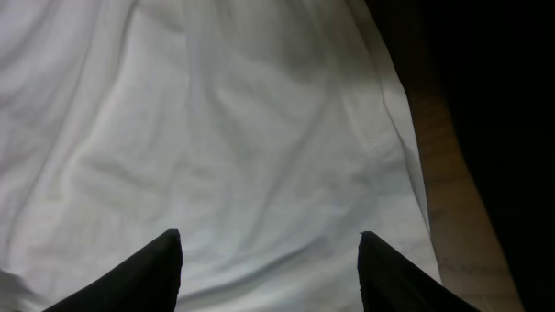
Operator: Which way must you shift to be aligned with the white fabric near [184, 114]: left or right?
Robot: left
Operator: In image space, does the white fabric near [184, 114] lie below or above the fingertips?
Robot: above
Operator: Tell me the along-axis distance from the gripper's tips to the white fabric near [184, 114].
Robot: roughly 123 mm
